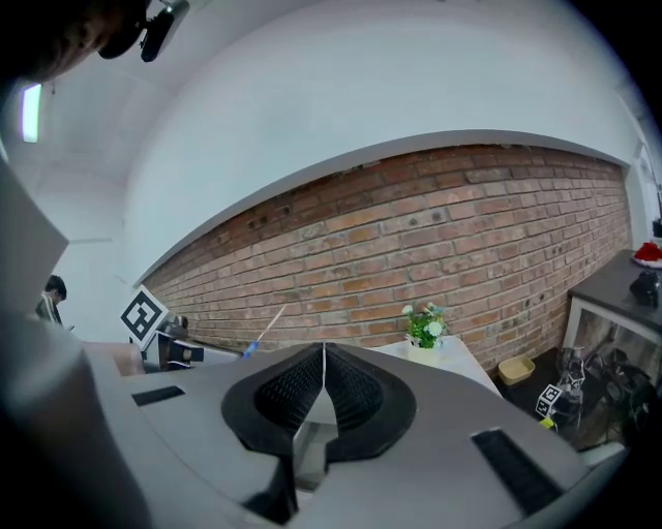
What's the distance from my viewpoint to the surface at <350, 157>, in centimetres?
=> 41.5
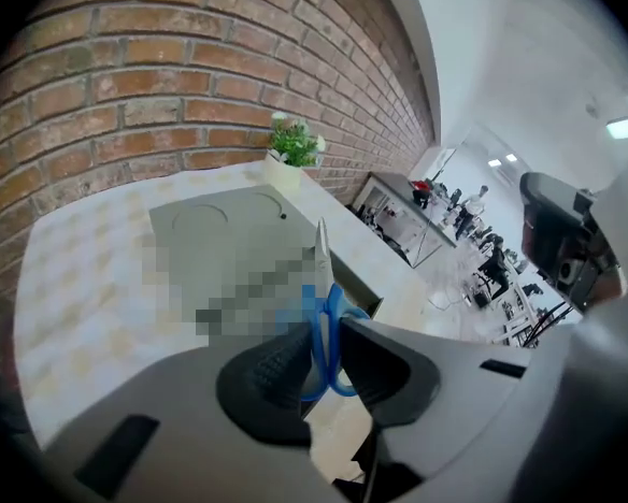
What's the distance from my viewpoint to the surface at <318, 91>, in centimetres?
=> 37.2
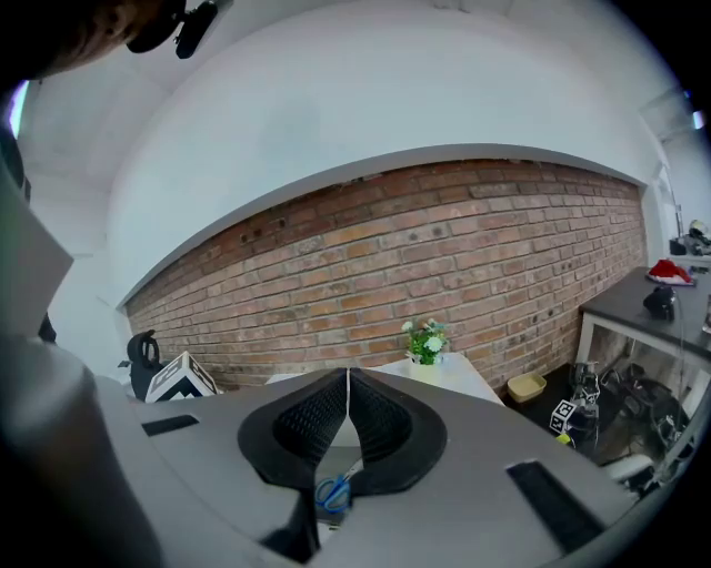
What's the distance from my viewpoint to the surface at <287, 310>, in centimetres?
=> 63.5
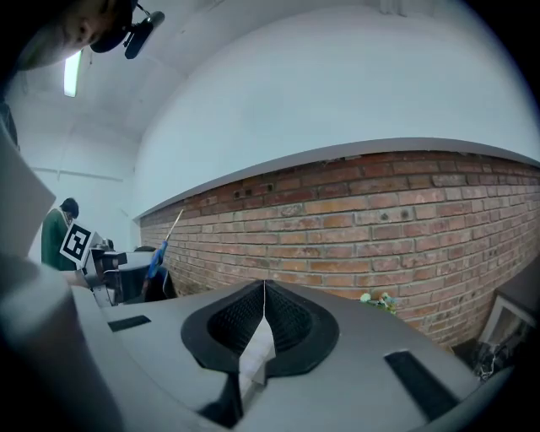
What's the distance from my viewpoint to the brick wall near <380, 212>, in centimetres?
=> 37.8
